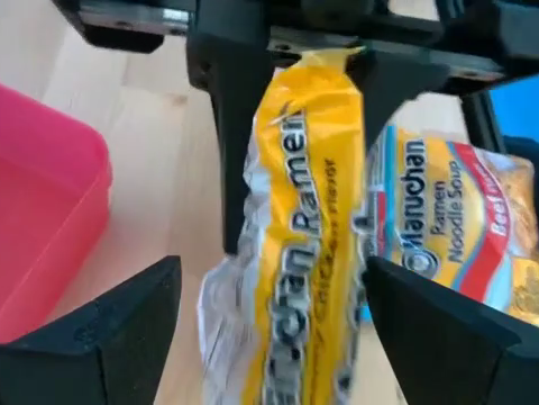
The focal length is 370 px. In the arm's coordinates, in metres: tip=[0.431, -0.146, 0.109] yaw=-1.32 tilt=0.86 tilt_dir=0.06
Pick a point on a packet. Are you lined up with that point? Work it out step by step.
Packet: pixel (308, 203)
Where the gripper would land if it went straight down: (271, 270)
Offset right in the image ≈ 0.003 m
Offset up in the image ≈ 0.011 m
Image right, in the arm's axes = (cos(yaw), sin(yaw)) = (cos(-1.32), sin(-1.32)) = (0.248, -0.969)
Image up, in the arm's axes = (-sin(yaw), cos(yaw)) = (0.969, 0.248)
Move = offset right * image right + offset up * image up = 0.003 * (0.248, -0.969) + 0.011 * (0.969, 0.248) = (0.011, 0.000) m
New position = tip + move = (0.431, -0.146) + (0.011, 0.000) = (0.442, -0.146) m
Distance to move = sqrt(0.011^2 + 0.000^2) = 0.011 m
Lined up (within 0.02 m)? 0.011 < 0.02, so yes
